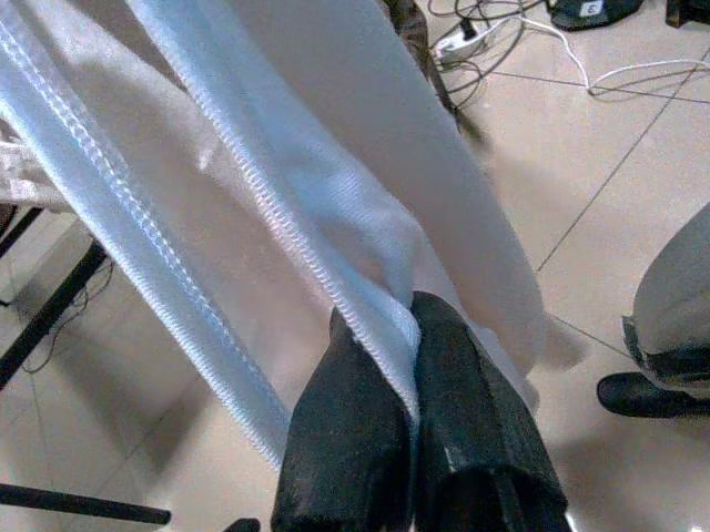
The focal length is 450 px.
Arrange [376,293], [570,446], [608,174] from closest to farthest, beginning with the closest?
1. [376,293]
2. [570,446]
3. [608,174]

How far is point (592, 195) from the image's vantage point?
0.915 m

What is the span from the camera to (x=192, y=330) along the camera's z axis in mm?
77

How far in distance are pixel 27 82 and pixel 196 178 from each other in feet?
0.103

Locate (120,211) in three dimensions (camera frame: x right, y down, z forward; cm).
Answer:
(-4.1, -1.0, 7.6)

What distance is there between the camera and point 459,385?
0.062m

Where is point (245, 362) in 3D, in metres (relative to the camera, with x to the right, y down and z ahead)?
(-0.020, 0.017, 0.080)

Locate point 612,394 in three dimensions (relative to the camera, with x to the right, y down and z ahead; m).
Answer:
(0.396, 0.197, 0.697)

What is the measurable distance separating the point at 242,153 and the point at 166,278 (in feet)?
0.086

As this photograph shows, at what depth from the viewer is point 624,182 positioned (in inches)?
35.44

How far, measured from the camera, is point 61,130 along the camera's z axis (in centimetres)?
7.6

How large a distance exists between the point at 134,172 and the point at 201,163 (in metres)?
0.013

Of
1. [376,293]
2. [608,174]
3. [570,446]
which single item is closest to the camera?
[376,293]

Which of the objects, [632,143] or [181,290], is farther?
[632,143]

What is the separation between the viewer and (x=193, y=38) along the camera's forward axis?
6.8 centimetres

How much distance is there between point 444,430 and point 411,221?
5.0 cm

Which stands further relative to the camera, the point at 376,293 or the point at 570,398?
the point at 570,398

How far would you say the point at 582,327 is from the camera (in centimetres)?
79.1

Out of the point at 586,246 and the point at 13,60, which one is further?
the point at 586,246

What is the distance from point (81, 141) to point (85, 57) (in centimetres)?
1.8

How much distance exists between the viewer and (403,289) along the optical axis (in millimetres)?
89

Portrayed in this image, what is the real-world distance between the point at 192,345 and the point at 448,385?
0.143 ft

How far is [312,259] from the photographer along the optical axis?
0.227 ft
